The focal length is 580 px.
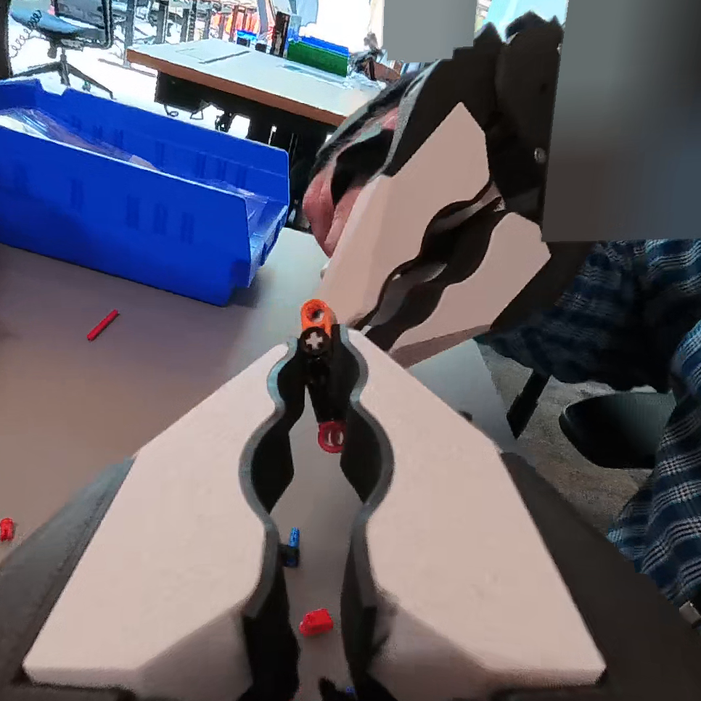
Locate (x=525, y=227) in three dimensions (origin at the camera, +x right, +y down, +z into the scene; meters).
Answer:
(0.059, -0.041, 0.211)

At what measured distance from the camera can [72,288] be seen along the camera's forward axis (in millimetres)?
472

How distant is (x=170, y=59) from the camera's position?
65.31 inches

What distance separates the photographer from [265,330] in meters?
0.51

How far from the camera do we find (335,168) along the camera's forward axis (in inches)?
8.75

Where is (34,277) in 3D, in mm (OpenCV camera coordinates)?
(-260, -58, 469)

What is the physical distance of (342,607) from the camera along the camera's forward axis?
276mm

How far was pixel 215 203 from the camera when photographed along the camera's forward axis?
1.524 ft

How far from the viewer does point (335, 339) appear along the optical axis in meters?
0.13

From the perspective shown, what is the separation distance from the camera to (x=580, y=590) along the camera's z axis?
7.2 cm

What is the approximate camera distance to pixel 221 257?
491 millimetres
